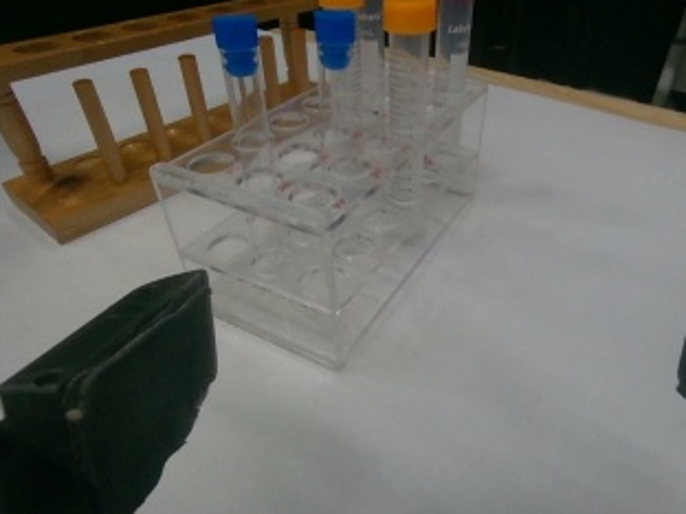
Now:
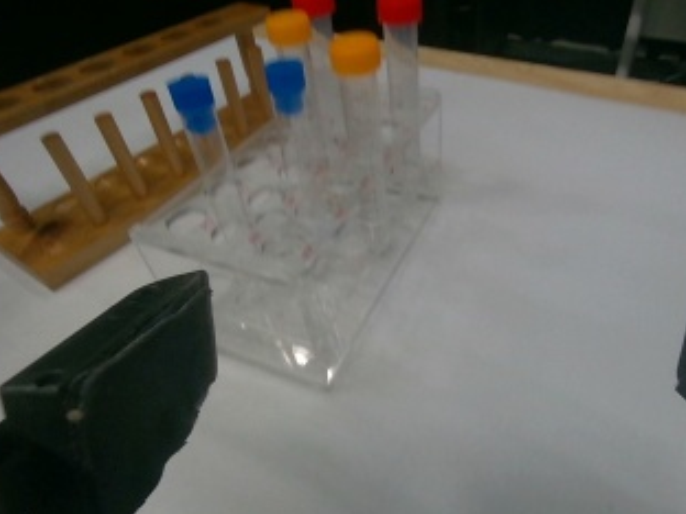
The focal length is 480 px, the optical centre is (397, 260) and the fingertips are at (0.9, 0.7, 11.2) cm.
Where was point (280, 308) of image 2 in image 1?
[299, 273]
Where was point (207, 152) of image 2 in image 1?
[243, 101]
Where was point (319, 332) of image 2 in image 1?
[340, 303]
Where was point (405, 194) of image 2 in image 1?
[439, 185]
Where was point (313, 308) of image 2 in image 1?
[335, 276]
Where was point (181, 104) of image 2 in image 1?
[225, 39]
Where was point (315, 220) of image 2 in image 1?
[349, 177]
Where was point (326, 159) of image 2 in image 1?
[365, 126]
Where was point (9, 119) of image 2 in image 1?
[44, 60]
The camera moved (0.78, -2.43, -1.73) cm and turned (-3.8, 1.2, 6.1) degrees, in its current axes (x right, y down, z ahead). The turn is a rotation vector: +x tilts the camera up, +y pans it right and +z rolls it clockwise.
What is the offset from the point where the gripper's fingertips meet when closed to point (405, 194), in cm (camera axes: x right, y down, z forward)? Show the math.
Match in image 1: (439, 185)
Lens distortion: small
Without the rotation = (439, 185) rotated by (3.8, -1.2, -6.1) degrees = (419, 149)
Parallax in y = 149 − 194 = -45 px
Pixels from centre = 149 − 260 = -111 px
Depth = (focal length × move down − pixels from centre × move ahead) ÷ parallax = (480 × (-2.43) − (-111) × (-1.73)) ÷ (-45) = (-1166.4 − 192.03) ÷ (-45) = -1358.43 ÷ (-45) = 30.2 cm
Right of the camera = (x − centre x) × depth ÷ focal length = (405 − 397) × 30.2 ÷ 480 = 0.5 cm
Down from the camera = (y − centre y) × depth ÷ focal length = (194 − 260) × 30.2 ÷ 480 = -4.2 cm
Offset = (right, down, depth) − fingertips = (0.5, -4.2, 30.2) − (0.9, 0.7, 11.2) = (-0.4, -4.9, 19.0) cm
If I closed now, would that point be between the fingertips? no
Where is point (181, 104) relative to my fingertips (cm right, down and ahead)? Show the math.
Match in image 1: (225, 39)
Lens distortion: small
Without the rotation = (225, 39) rotated by (3.8, -1.2, -6.1) degrees = (182, 18)
Parallax in y = 18 − 104 = -86 px
Pixels from centre = 18 − 260 = -242 px
Depth = (focal length × move down − pixels from centre × move ahead) ÷ parallax = (480 × (-2.43) − (-242) × (-1.73)) ÷ (-86) = (-1166.4 − 418.66) ÷ (-86) = -1585.06 ÷ (-86) = 18.4 cm
Right of the camera = (x − centre x) × depth ÷ focal length = (181 − 397) × 18.4 ÷ 480 = -8.3 cm
Down from the camera = (y − centre y) × depth ÷ focal length = (104 − 260) × 18.4 ÷ 480 = -6.0 cm
Offset = (right, down, depth) − fingertips = (-8.3, -6.0, 18.4) − (0.9, 0.7, 11.2) = (-9.2, -6.7, 7.2) cm
If I closed now, would that point be between the fingertips? no
